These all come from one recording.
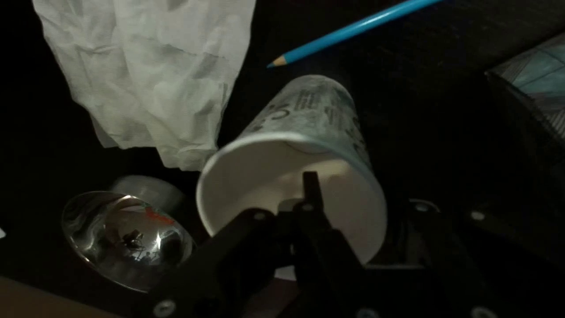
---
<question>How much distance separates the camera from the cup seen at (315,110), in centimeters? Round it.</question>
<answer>16 cm.</answer>
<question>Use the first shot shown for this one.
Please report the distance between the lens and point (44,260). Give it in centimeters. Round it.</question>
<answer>41 cm.</answer>
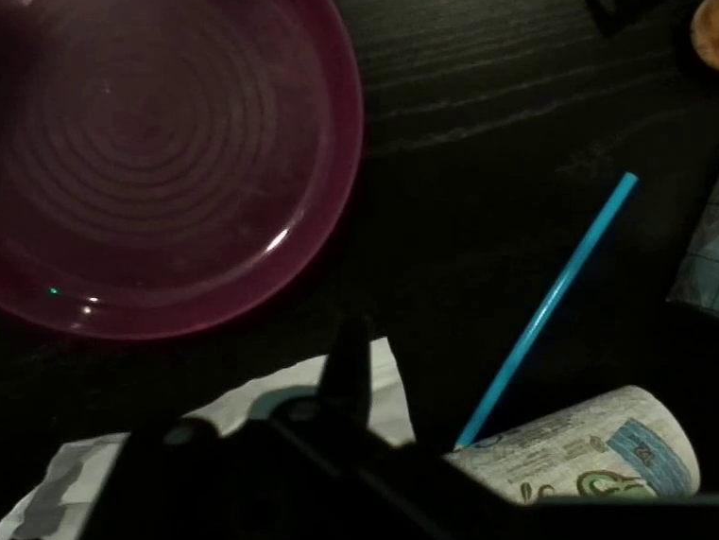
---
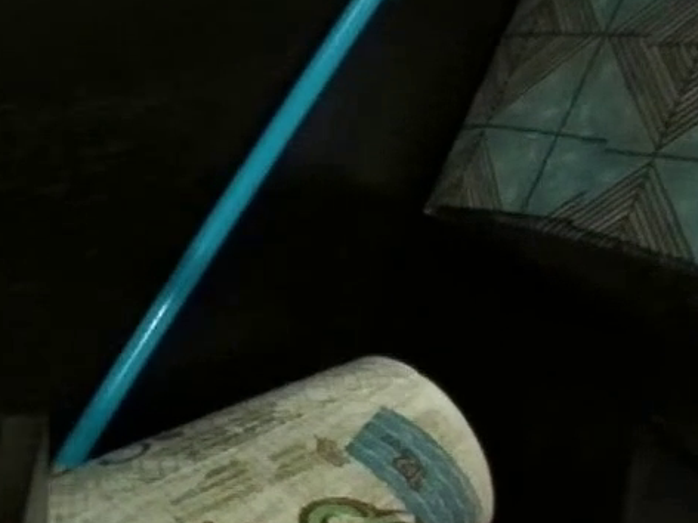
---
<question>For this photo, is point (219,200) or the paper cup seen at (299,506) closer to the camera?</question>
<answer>The paper cup seen at (299,506).</answer>
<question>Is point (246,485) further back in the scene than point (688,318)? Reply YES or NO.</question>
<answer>NO.</answer>
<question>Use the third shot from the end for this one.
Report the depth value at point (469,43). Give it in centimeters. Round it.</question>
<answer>20 cm.</answer>
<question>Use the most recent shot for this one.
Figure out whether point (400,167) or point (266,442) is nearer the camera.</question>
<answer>Point (266,442).</answer>
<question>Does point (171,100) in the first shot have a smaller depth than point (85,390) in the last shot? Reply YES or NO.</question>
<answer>YES.</answer>
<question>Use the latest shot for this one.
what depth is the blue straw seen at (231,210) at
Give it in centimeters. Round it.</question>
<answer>29 cm.</answer>
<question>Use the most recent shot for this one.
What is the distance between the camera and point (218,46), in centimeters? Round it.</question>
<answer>29 cm.</answer>
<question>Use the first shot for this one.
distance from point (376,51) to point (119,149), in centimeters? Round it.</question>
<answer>23 cm.</answer>
